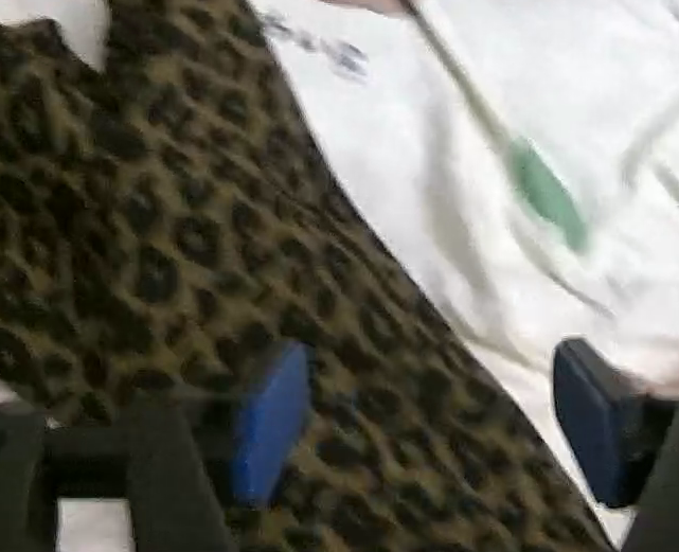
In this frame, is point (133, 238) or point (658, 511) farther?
point (133, 238)

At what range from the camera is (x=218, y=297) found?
0.347 metres

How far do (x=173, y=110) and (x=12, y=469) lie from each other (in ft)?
0.920

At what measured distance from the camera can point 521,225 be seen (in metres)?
0.455

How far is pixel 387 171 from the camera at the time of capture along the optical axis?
450 millimetres

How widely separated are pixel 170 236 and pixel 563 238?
23.8 cm

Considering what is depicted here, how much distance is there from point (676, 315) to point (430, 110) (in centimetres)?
19.8

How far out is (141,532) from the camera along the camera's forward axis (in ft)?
0.242

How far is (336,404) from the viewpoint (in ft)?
1.197

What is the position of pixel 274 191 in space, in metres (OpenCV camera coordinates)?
(-0.031, -0.039, 0.370)

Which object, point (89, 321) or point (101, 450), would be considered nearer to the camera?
point (101, 450)

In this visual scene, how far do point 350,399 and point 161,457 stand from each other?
284mm

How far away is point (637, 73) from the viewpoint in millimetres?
513

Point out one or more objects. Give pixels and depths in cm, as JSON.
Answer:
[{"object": "leopard-print garment", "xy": [138, 210], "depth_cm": 33.3}, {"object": "cream bear-print blanket", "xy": [593, 61], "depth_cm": 50.6}]

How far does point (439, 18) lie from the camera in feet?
1.590

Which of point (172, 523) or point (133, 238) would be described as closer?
point (172, 523)

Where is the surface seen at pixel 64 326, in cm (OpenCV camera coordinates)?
(-13.1, 2.7, 36.0)

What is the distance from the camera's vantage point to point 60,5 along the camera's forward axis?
0.429m
